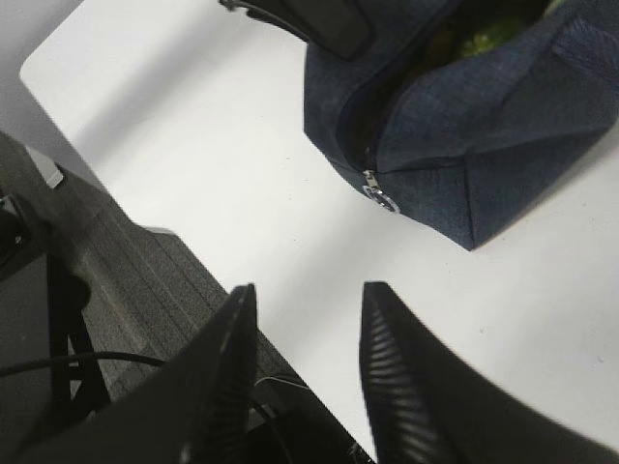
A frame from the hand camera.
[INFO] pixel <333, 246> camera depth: 399 mm.
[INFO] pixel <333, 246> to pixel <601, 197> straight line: 200 mm.
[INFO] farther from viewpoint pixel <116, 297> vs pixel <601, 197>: Pixel <116, 297>.
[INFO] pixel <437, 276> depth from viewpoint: 357 mm.
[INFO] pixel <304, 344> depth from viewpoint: 374 mm.
